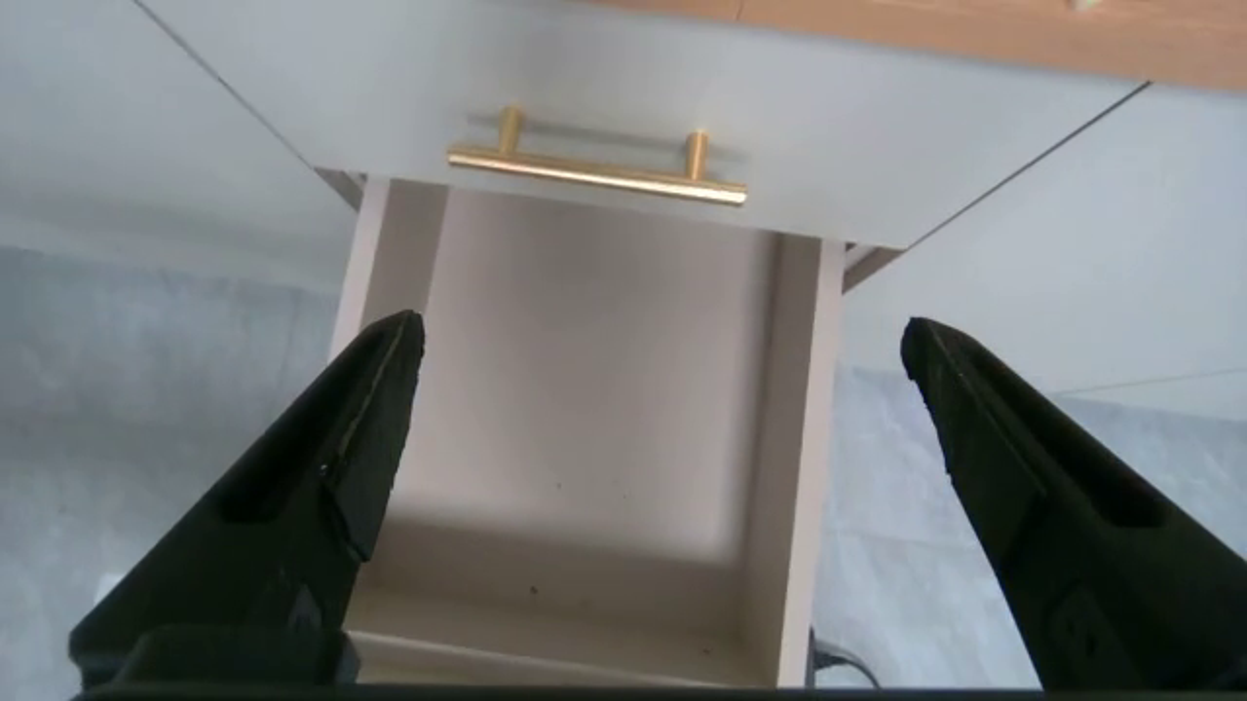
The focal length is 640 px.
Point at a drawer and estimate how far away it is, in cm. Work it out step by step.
Pixel: (868, 135)
Edges: (191, 48), (1021, 166)
Size in pixels = √((1021 - 191)² + (166 - 48)²) = 838 px
True size ≈ 41.7 cm
Distance from the camera = focal length · true size / size in pixels = 640 · 41.7 / 838 = 31.8 cm
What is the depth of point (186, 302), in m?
1.011
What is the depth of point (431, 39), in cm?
27.2
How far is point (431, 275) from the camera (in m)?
0.592
